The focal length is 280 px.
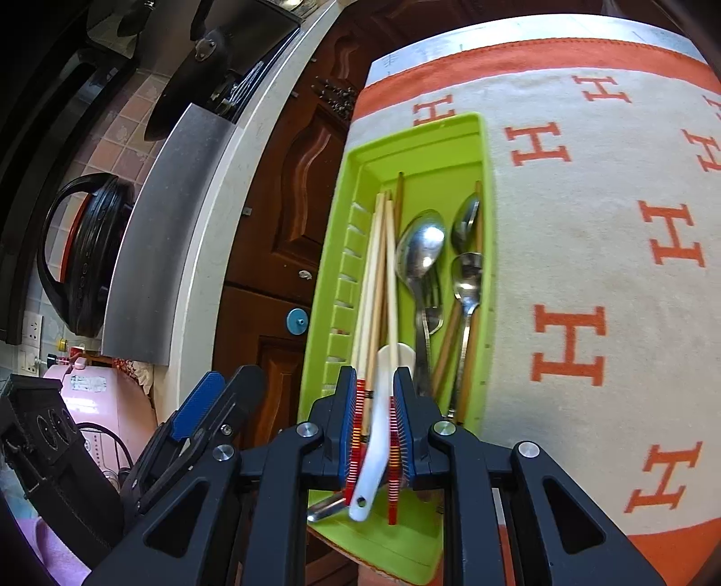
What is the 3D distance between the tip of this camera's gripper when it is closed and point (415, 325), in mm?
59

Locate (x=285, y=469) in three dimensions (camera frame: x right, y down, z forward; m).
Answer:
(-0.023, 0.042, 0.062)

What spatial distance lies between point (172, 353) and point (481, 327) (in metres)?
0.309

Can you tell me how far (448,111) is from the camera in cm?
20.9

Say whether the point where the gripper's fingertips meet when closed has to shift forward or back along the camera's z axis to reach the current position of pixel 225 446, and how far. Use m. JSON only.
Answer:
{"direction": "back", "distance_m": 0.064}

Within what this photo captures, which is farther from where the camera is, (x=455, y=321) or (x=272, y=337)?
(x=272, y=337)

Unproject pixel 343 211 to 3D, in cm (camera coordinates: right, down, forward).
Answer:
(-2.3, -7.5, 20.3)

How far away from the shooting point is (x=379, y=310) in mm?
196

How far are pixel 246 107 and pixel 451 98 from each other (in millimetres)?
333

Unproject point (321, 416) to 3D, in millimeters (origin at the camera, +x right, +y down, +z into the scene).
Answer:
(-18, 36, 89)

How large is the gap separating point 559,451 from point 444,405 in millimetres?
82

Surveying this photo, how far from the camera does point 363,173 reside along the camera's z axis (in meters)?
0.217

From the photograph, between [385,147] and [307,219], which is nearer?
[385,147]

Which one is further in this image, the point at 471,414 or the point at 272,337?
the point at 272,337

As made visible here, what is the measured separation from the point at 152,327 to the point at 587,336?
1.287 ft

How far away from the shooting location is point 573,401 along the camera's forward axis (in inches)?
4.71

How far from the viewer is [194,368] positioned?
23.6 cm

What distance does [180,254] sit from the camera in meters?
0.269

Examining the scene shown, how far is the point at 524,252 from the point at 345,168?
0.150 meters

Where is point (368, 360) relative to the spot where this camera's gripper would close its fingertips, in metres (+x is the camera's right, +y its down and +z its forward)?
(-0.004, -0.001, 0.058)

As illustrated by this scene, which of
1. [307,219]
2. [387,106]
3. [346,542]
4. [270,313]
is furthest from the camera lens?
[307,219]

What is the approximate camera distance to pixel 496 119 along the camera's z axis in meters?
0.177

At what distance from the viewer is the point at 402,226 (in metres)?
0.212

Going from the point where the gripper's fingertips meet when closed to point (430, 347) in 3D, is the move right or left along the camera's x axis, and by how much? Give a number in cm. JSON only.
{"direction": "right", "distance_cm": 3.7}

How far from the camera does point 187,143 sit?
0.834ft

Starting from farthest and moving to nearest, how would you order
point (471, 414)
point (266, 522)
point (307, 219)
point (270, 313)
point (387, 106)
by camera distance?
point (307, 219), point (270, 313), point (387, 106), point (471, 414), point (266, 522)

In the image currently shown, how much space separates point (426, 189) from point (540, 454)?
0.655 ft
